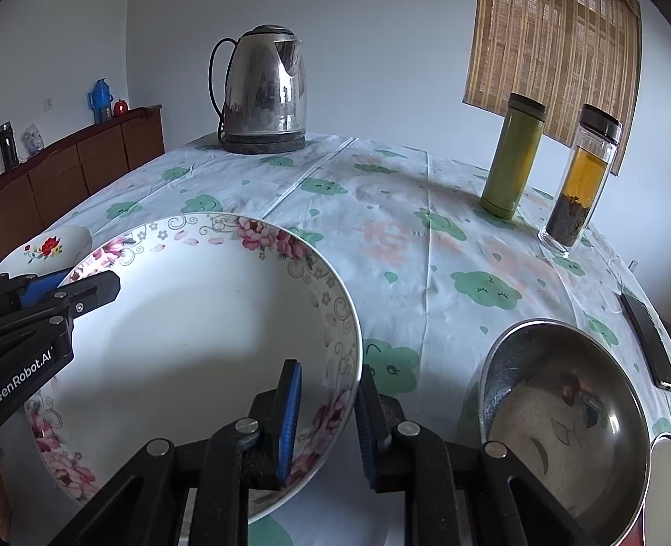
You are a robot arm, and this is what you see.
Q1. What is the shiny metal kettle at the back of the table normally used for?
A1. It is normally used for boiling water.

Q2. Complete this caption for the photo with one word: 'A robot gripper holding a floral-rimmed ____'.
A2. Plate

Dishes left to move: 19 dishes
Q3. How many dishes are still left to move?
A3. There are 19 dishes left to move.

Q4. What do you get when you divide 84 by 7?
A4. Twelve

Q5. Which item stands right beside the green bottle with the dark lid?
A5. A clear bottle with amber liquid and a black lid stands beside it.

Q6. Which object, the counter seen at (415, 234) or the point at (388, 336), has more distance to the camera?
A6. counter seen at (415, 234)

